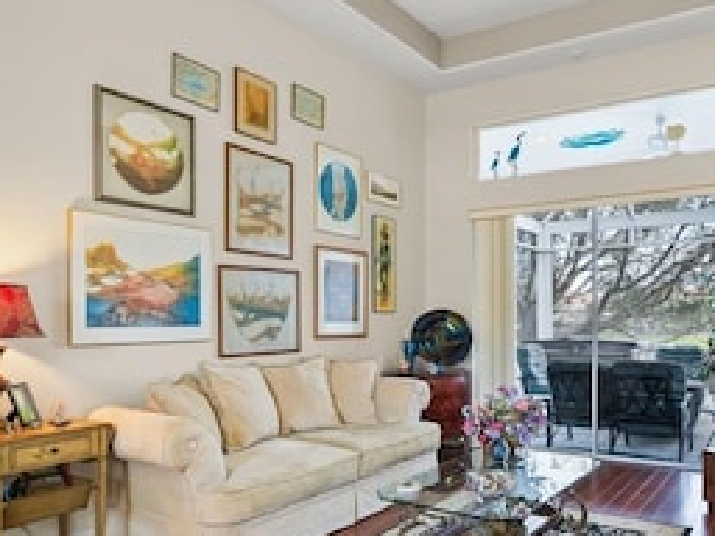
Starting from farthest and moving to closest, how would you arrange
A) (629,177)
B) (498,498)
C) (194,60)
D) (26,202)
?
(629,177)
(194,60)
(26,202)
(498,498)

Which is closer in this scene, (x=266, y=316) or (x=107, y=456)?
(x=107, y=456)

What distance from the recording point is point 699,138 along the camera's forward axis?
495 centimetres

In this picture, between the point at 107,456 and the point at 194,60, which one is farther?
the point at 194,60

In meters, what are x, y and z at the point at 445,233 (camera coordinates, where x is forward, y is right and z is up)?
(6.31, 0.96, 0.32)

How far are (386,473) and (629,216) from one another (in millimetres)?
3231

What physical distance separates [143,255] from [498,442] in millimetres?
2393

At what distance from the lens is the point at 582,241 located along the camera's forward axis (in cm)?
570

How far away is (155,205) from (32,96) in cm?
84

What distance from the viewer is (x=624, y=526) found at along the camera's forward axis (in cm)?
349

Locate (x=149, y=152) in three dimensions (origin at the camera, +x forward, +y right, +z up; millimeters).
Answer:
(4094, -1210, 673)

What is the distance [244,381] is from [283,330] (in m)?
0.83

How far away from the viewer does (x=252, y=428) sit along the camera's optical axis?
3956mm

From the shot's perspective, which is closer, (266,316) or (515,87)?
(266,316)

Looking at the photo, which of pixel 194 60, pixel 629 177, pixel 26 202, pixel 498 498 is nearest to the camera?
pixel 498 498

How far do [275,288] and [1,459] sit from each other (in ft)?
7.39

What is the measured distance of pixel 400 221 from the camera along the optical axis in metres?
6.15

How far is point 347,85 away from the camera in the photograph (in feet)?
18.5

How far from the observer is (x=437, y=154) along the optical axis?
21.1ft

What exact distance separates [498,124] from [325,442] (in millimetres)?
3616

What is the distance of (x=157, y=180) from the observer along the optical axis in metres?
4.13

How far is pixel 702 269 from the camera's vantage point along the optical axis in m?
5.10

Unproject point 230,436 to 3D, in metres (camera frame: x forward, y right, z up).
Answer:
(3.87, -0.73, -1.06)
